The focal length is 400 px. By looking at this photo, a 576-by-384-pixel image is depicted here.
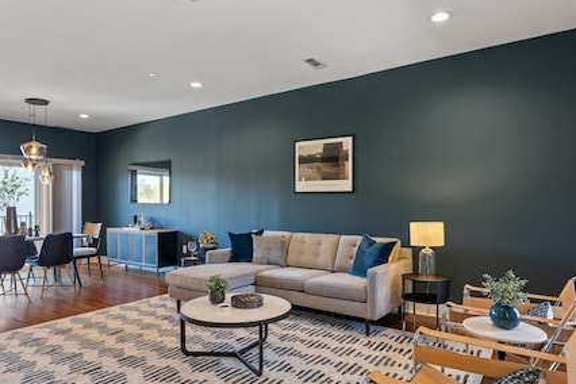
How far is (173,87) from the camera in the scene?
214 inches

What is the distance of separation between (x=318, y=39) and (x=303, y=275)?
8.02ft

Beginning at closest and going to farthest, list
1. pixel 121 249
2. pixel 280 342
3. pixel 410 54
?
pixel 280 342 → pixel 410 54 → pixel 121 249

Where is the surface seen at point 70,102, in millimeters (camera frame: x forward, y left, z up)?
(6033, 3314, 1365)

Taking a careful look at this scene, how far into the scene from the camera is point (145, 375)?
2831 mm

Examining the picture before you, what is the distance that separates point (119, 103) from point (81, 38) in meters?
2.56

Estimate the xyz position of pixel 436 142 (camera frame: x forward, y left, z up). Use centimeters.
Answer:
(457, -163, 54)

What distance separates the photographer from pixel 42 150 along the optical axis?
5.62 m

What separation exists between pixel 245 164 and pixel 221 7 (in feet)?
10.3

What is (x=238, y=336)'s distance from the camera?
3.72 metres

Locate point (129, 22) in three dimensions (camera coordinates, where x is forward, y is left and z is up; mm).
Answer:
(3447, 1368, 1451)

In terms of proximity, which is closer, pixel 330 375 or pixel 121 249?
pixel 330 375

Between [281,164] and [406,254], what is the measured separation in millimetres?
2158

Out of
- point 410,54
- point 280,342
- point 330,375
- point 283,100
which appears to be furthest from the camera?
point 283,100

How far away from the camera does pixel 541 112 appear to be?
13.1ft

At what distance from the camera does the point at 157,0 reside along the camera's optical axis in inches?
122

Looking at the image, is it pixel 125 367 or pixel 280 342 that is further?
pixel 280 342

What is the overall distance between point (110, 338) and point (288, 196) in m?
2.97

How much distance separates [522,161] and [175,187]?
17.5 ft

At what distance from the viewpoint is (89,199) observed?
8.40 meters

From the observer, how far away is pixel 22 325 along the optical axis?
400cm

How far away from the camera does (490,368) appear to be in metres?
2.02

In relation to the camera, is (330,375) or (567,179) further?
(567,179)
